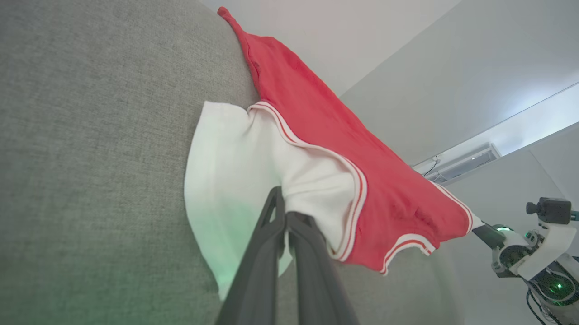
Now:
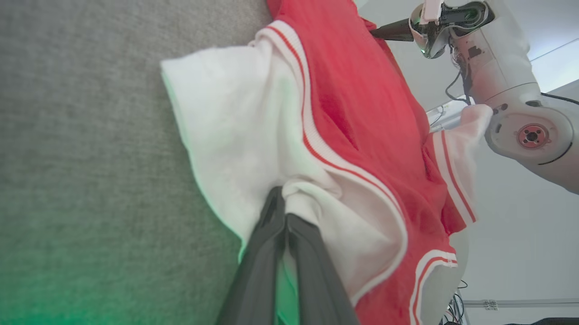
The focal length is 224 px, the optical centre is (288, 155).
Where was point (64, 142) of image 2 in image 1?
[176, 284]
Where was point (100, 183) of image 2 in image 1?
[191, 303]
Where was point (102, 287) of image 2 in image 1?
out of view
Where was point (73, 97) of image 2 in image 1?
[178, 258]
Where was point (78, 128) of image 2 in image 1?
[181, 275]
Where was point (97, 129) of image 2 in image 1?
[189, 272]
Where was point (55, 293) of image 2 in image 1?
out of view
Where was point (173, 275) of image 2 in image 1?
out of view
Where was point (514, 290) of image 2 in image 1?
out of view
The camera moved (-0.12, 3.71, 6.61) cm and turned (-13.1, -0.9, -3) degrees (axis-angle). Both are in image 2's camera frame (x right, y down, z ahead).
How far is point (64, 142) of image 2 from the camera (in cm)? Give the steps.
Match in image 1: (176, 284)
Lens distortion: too large to triangulate
Depth by eye ≈ 5.2 cm
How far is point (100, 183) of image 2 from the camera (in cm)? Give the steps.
Match in image 1: (191, 303)
Lens distortion: small
Corrected for the turn = (191, 303) rotated by (13.1, 0.9, 3) degrees = (200, 233)
Parallax in x = 200 - 100 = 100 px
Pixels from centre = 200 - 288 = -88 px
Depth = (focal length · move right - pixels from centre · move ahead) / parallax = (224 · (-0.12) - (-88) · 6.61) / 100 = (-26.88 - (-581.68)) / 100 = 554.8 / 100 = 5.5 cm
